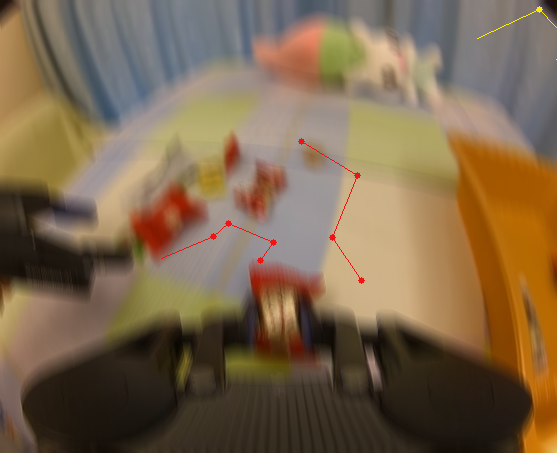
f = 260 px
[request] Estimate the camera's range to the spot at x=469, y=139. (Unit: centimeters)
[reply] 19.7 centimeters.
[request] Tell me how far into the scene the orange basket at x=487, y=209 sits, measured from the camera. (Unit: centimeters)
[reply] 14.2 centimeters.
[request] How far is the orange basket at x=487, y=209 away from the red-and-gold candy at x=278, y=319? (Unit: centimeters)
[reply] 16.3 centimeters.
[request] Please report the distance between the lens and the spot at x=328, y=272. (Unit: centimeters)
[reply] 19.9 centimeters.
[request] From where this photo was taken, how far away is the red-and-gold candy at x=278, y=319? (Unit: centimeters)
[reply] 12.9 centimeters.
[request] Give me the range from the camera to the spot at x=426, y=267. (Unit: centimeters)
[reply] 19.2 centimeters.
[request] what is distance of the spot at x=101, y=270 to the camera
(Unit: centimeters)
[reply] 21.6 centimeters.
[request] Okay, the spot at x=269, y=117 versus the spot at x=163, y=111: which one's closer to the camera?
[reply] The spot at x=269, y=117.
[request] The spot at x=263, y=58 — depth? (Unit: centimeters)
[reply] 45.1 centimeters.
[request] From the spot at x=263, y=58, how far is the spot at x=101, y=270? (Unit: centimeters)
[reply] 49.8 centimeters.
